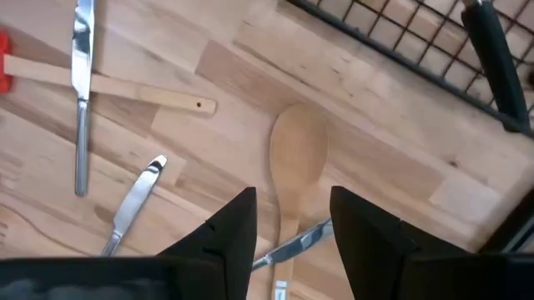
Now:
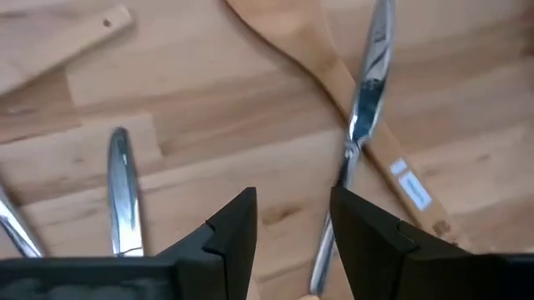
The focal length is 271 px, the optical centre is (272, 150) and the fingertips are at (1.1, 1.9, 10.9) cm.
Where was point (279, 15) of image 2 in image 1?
[289, 170]
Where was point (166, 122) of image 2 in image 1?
[190, 171]
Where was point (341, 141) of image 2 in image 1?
[266, 251]
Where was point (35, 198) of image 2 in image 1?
[100, 153]
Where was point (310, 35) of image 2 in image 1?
[294, 196]
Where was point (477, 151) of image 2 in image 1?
out of view
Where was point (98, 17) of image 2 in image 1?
[196, 99]
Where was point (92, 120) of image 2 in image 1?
[153, 140]
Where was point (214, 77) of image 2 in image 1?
[232, 170]
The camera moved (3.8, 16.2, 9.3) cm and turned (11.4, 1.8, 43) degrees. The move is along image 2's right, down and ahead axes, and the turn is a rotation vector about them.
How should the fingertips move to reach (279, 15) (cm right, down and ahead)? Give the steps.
In image 1: (289, 170)
Lens distortion: small
Corrected for the turn = (289, 170) rotated by (-11.4, -1.8, -43) degrees = (311, 206)
Shift in y = 206 - 15 = 191 px
Pixels from centre = 206 - 150 = 56 px
Depth = (focal length * move down - pixels from centre * move ahead) / shift = (271 * 16.2 - 56 * 9.3) / 191 = (4390.2 - 520.8) / 191 = 3869.4 / 191 = 20.3 cm
Right of the camera = (x - centre x) * depth / focal length = (279 - 272) * 20.3 / 271 = 0.5 cm
Down from the camera = (y - centre y) * depth / focal length = (15 - 150) * 20.3 / 271 = -10.1 cm
From the fingertips = (right, down, depth) - fingertips = (0.5, -10.1, 20.3) - (1.1, 1.9, 10.9) = (-0.6, -12.0, 9.4) cm
Between the fingers? no
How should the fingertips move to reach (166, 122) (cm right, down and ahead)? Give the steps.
In image 1: (190, 171)
Lens distortion: small
Corrected for the turn = (190, 171) rotated by (-11.4, -1.8, -43) degrees = (236, 280)
Shift in y = 280 - 122 = 158 px
Pixels from centre = 280 - 150 = 130 px
Depth = (focal length * move down - pixels from centre * move ahead) / shift = (271 * 16.2 - 130 * 9.3) / 158 = (4390.2 - 1209) / 158 = 3181.2 / 158 = 20.1 cm
Right of the camera = (x - centre x) * depth / focal length = (166 - 272) * 20.1 / 271 = -7.9 cm
Down from the camera = (y - centre y) * depth / focal length = (122 - 150) * 20.1 / 271 = -2.1 cm
From the fingertips = (right, down, depth) - fingertips = (-7.9, -2.1, 20.1) - (1.1, 1.9, 10.9) = (-9.0, -4.0, 9.2) cm
Between the fingers? no
